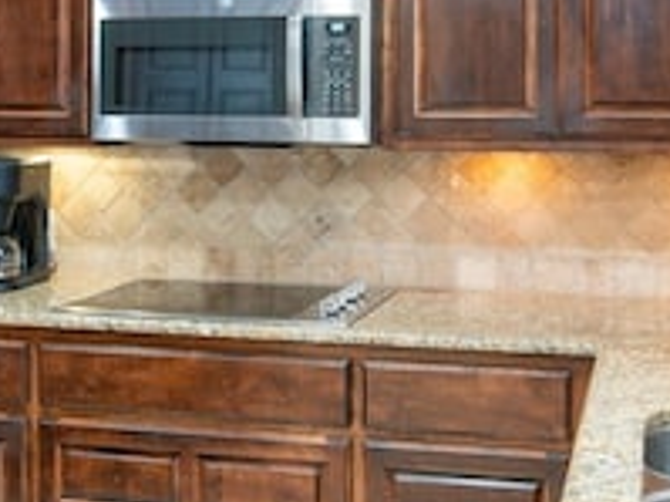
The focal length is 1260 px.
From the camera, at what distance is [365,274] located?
11.4 feet

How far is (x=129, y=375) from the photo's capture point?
9.86 ft

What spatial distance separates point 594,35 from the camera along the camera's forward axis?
301 cm

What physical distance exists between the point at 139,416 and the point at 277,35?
983mm

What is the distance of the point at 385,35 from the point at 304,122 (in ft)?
0.97

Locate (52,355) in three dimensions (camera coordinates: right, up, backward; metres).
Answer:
(-0.68, -0.25, -3.03)

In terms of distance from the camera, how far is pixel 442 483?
288 centimetres

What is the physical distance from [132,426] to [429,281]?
0.91 meters

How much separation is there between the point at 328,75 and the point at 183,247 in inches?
30.9

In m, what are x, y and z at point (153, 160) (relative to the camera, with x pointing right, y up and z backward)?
(-0.52, 0.26, -3.59)

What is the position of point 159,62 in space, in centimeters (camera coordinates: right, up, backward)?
(-45, 48, -317)

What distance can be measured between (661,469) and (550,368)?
74 cm

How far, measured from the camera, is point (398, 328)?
2900 mm

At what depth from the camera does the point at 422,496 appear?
2.90 meters

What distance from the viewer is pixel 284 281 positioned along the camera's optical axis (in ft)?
11.6

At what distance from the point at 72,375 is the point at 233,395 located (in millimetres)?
403

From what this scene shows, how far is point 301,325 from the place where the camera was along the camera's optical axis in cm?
291

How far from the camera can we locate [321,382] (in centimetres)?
292
